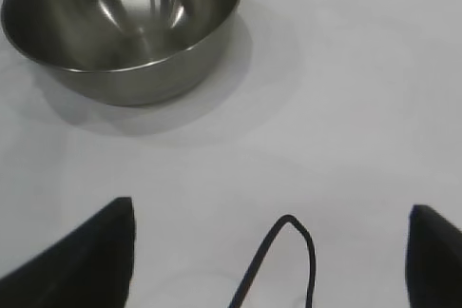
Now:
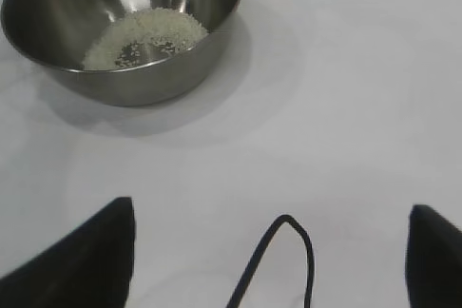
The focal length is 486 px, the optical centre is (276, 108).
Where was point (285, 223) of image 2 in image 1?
[288, 224]
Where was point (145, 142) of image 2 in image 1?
[145, 142]
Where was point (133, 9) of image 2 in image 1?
[133, 9]
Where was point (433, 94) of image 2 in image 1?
[433, 95]
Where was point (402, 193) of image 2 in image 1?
[403, 194]
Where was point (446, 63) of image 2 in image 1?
[446, 64]
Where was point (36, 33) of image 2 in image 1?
[35, 32]
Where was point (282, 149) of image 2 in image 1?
[283, 150]
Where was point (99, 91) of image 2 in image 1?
[99, 91]
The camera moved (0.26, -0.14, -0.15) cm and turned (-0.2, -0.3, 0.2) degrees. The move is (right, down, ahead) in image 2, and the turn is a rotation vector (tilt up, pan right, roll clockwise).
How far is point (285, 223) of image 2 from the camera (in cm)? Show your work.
Same point in image 1: (288, 224)
Lens distortion: small
Without the rotation = (288, 224) rotated by (0.2, 0.3, -0.2) degrees = (291, 222)
Disparity in x = 291 - 285 = 6 px, too small to triangulate
Estimated depth ≈ 38.4 cm
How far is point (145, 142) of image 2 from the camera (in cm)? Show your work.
Same point in image 1: (145, 142)
Lens distortion: small
Without the rotation = (145, 142) rotated by (0.2, 0.3, -0.2) degrees = (148, 141)
Disparity in x = 148 - 145 = 3 px, too small to triangulate
Estimated depth ≈ 43.7 cm
